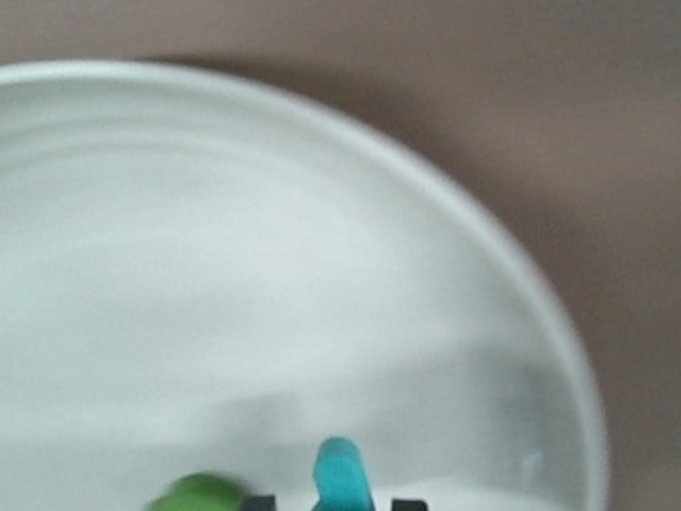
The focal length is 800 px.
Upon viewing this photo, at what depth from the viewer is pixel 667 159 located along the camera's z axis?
0.546ft

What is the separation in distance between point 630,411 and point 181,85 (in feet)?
0.424

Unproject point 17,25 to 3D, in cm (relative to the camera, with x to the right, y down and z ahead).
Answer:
(-6.4, -4.6, 16.2)

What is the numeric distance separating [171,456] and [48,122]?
8.4 centimetres

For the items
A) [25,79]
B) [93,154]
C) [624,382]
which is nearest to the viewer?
[25,79]

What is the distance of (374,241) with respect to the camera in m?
0.166

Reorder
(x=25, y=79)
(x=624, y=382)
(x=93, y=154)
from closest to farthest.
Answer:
1. (x=25, y=79)
2. (x=93, y=154)
3. (x=624, y=382)

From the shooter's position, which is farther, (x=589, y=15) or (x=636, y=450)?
(x=636, y=450)

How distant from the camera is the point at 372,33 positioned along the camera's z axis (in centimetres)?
16.0

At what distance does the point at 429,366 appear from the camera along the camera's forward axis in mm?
179

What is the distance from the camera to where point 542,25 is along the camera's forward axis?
0.517 ft

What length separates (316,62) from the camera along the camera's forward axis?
16.2 centimetres

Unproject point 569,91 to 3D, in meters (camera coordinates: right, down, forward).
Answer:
(0.047, -0.034, 0.162)

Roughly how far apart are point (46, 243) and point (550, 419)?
0.375ft

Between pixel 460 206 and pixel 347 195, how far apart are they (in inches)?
0.99

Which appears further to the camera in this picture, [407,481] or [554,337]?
[407,481]

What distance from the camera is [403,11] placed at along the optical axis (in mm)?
158

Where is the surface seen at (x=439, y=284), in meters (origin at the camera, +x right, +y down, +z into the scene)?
(0.021, 0.006, 0.167)

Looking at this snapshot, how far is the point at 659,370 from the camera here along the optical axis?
0.185m

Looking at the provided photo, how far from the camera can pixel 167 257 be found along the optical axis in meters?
0.173

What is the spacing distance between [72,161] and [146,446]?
7.1cm

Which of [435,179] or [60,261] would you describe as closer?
[435,179]
